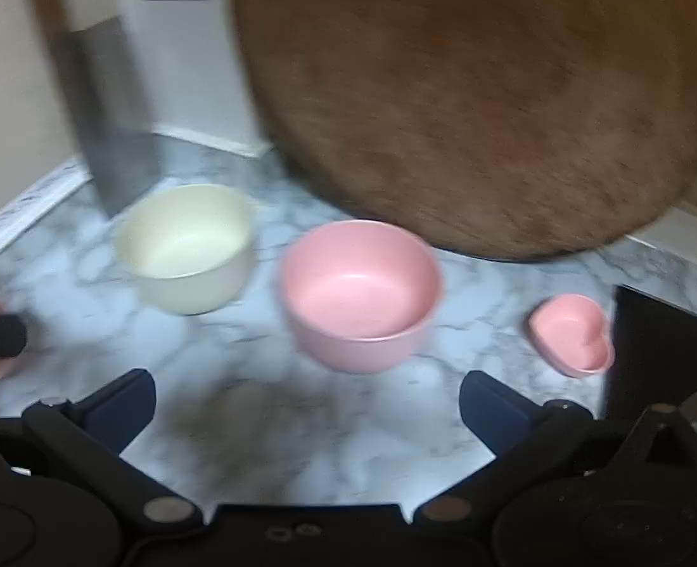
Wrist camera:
does the surface at column 186, row 482 sit closer to the lens than the surface at column 241, row 547 does Answer: no
Where along the depth axis is the surface at column 147, row 68, counting from the camera? Measure in meters. Reply in plain English. Answer: The surface at column 147, row 68 sits 0.421 m from the camera.
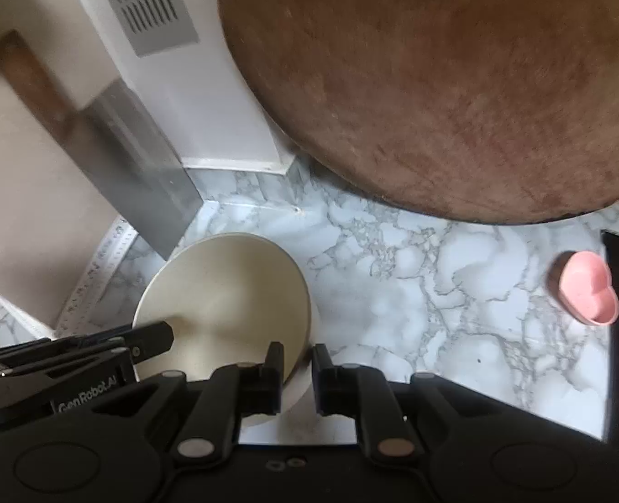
does the surface at column 571, row 297 sit closer to the lens than the surface at column 122, row 351 does Answer: no
Where along the depth axis is the surface at column 431, row 175, counting from the camera? Measure in meters. Reply in plain English. Answer: The surface at column 431, row 175 sits 0.284 m from the camera.
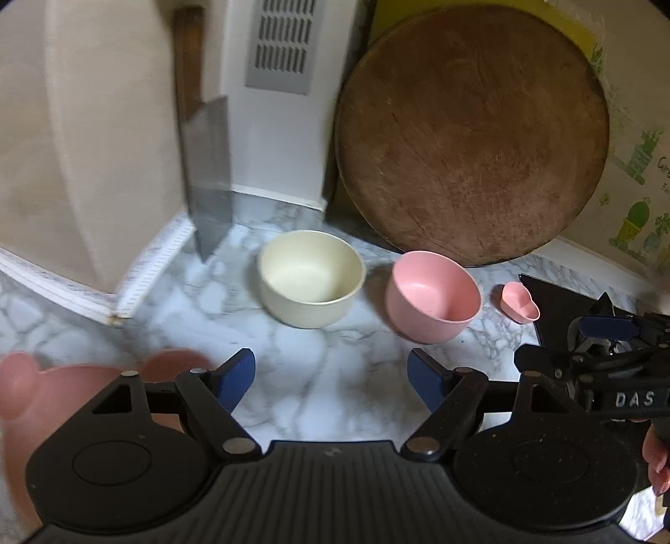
does the surface at column 273, row 301 sit closer to the lens than the surface at column 585, row 247 does Answer: yes
Where along the depth axis is the surface at column 292, row 92, counting from the camera? Measure in meters. Reply in plain English. Answer: The surface at column 292, row 92 sits 0.323 m from the camera.
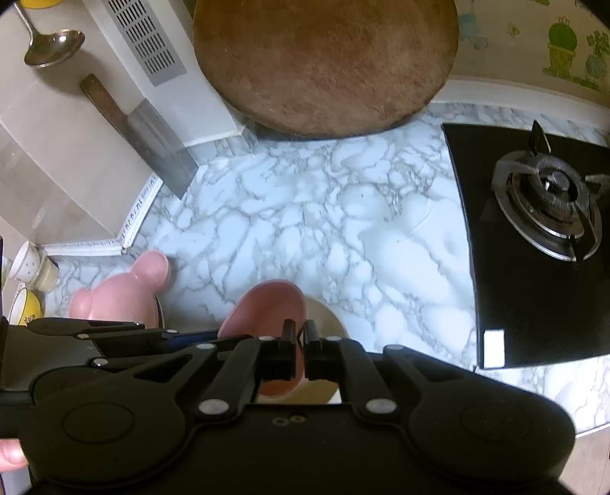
does the surface at column 429, row 262 sit closer to the lens than the surface at column 308, row 191 does Answer: yes
Where along the depth axis is the surface at column 507, row 166, counting from the camera? Measure in meters. Reply in plain English. Answer: The surface at column 507, row 166 sits 0.276 m from the camera.
